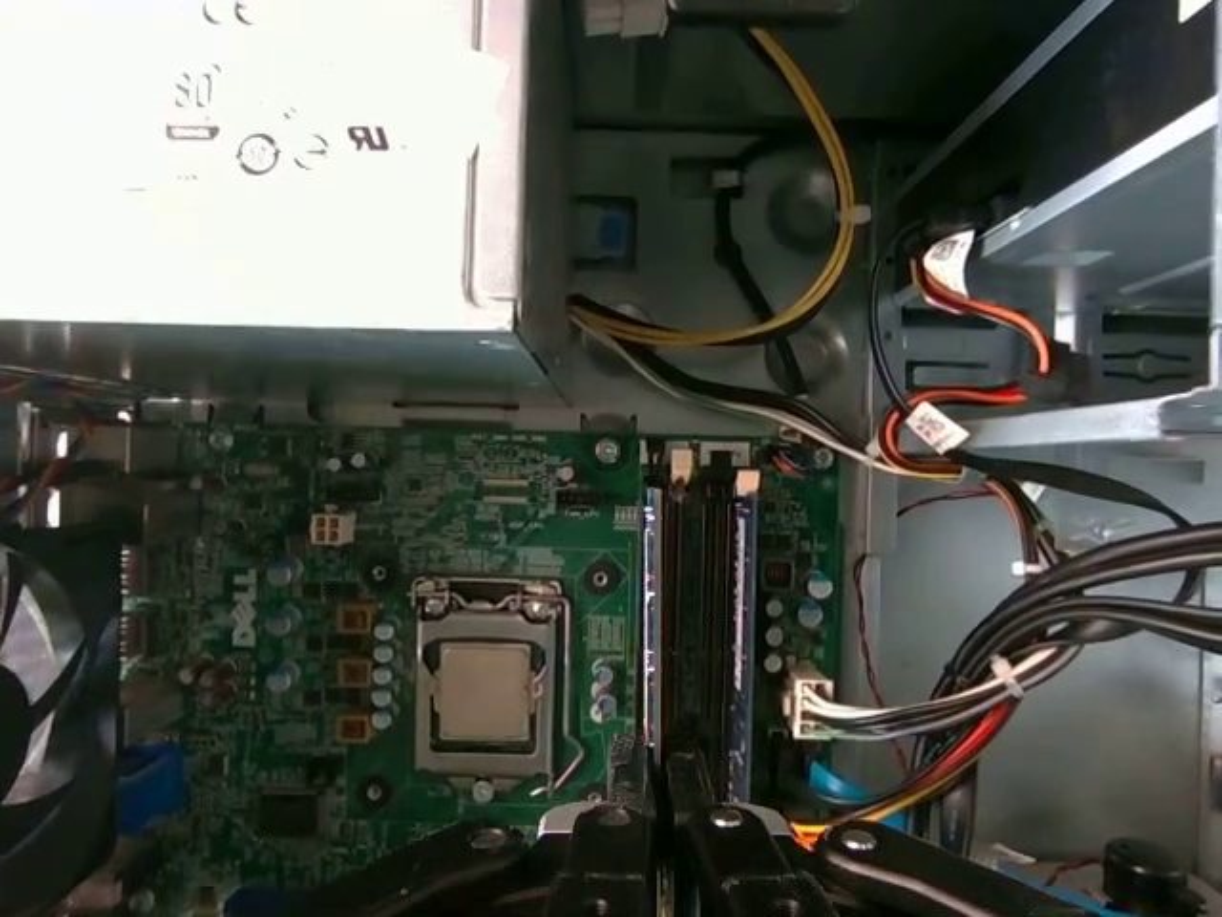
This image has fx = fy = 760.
Estimate the CPU socket's real width, not how big it looks in the image. Reply in plain English. The estimated width of the CPU socket is 4.7 cm.
how far away is the CPU socket from the camera in this shot
Reply in plain English. From the viewpoint of this photo, the CPU socket is 25.1 cm away.
In this picture, how far from the camera is the white label near (927, 421)? Reply in plain English. The z-distance from the camera to the white label near (927, 421) is 18.9 cm.
What is the maximum extent of the CPU socket? Reply in plain English. Physically, the CPU socket is about 6.6 cm in length.
Where along the depth axis is the motherboard near (388, 616), counting from the camera? Reply in plain English. The range from the camera to the motherboard near (388, 616) is 25.4 cm.
